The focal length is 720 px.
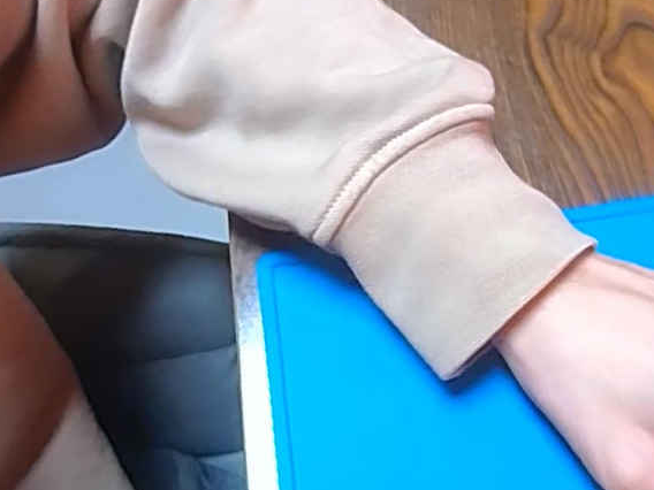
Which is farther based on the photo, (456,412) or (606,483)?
(456,412)

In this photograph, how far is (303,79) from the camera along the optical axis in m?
0.255

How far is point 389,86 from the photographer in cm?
24.8

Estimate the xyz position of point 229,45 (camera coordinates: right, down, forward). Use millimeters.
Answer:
(-33, -72, 268)

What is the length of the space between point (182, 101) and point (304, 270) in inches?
3.20

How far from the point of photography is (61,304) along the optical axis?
1.515ft

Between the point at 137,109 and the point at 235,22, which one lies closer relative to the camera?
the point at 235,22

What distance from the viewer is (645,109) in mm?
306

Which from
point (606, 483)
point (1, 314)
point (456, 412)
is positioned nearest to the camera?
point (606, 483)

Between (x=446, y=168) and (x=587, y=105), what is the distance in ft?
0.365

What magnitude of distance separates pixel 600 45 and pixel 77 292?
0.332 m

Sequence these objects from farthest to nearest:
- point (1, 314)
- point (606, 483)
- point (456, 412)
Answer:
point (1, 314) > point (456, 412) > point (606, 483)

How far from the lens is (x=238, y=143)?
0.940 ft

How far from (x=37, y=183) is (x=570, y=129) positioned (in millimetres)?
525

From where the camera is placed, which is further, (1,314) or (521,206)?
(1,314)

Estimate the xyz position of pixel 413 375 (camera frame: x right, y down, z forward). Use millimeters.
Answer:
(33, 49, 267)

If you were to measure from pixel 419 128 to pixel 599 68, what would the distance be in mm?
131

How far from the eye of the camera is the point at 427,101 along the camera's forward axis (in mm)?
235

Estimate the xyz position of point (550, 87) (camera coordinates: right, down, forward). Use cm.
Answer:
(10.1, -7.0, 31.3)

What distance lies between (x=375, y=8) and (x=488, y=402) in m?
0.161

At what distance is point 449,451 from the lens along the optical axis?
10.19 inches

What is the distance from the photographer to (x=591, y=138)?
0.991 ft

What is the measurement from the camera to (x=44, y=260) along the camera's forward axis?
18.20 inches
